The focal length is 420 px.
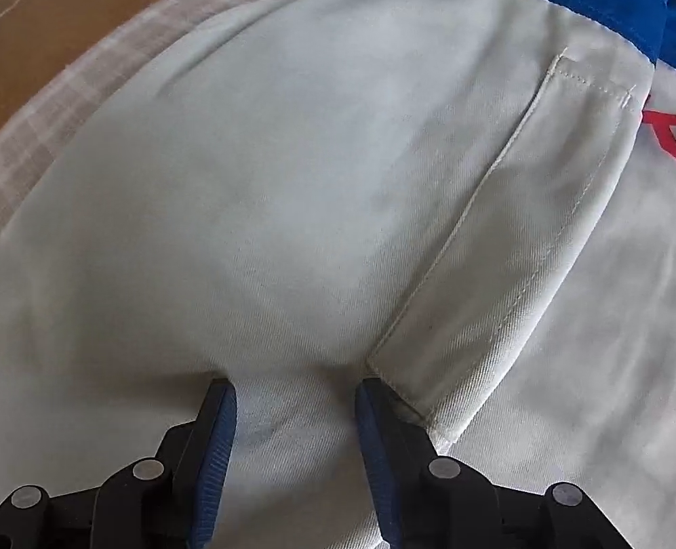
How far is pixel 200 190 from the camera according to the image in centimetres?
14.3

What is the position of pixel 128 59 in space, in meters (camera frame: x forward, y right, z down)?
(0.190, -0.114, -0.122)

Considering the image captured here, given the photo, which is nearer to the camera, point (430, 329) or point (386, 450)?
point (386, 450)

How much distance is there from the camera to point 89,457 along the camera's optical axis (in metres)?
0.109

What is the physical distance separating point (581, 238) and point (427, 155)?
0.209 feet

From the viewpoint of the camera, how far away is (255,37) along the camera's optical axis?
0.173 metres

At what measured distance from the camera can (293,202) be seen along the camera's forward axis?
140 mm

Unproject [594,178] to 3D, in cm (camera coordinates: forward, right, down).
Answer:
(13.5, 9.9, -3.7)

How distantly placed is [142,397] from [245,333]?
0.041m

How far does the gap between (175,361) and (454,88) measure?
6.03 inches

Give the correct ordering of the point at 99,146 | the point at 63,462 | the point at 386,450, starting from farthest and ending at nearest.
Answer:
the point at 99,146
the point at 63,462
the point at 386,450

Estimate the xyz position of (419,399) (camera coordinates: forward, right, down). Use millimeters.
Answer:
(113, 23, 35)

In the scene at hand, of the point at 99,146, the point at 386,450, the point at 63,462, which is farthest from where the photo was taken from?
the point at 99,146

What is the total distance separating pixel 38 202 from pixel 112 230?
51mm

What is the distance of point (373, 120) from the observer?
15.3 cm

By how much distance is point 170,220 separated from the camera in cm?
14.0

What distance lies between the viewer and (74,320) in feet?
0.423

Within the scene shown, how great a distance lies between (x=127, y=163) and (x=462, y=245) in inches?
5.22

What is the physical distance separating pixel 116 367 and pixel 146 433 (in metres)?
0.026

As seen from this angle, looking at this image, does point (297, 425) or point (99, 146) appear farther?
point (99, 146)

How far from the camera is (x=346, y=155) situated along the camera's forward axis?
0.481 ft

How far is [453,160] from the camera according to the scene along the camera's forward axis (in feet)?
0.484
